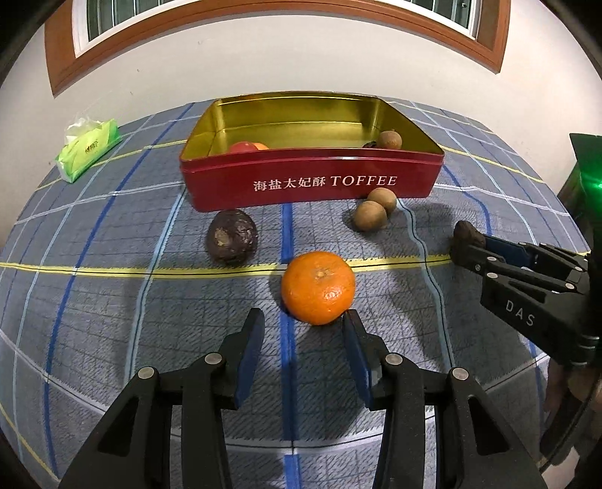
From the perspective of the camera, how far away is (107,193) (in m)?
0.210

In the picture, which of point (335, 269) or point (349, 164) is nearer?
point (335, 269)

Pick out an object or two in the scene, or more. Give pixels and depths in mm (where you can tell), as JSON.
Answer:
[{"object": "green tissue pack", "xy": [88, 149]}, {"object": "mandarin", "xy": [318, 288], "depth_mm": 117}, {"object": "red toffee tin", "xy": [312, 181], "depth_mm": 179}, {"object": "green light", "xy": [587, 169]}]

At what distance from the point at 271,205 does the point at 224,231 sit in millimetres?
61

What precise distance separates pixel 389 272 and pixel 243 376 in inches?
4.76

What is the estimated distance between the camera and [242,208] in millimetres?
191

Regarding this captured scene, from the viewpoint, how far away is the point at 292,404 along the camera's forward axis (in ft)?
0.344

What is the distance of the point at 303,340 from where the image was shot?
0.417 ft

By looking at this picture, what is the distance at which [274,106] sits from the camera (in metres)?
0.271

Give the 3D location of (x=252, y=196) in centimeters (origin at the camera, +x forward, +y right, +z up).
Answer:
(18.2, -4.1, 4.7)

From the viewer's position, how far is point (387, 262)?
16.1cm

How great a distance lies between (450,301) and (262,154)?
0.573 feet

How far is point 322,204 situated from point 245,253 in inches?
3.35

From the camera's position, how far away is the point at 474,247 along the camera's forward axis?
0.139 metres

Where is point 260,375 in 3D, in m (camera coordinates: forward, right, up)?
(0.114, -0.023, -0.066)

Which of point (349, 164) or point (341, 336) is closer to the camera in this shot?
point (341, 336)

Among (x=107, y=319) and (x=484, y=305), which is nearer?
(x=484, y=305)

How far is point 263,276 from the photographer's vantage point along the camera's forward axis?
0.496ft
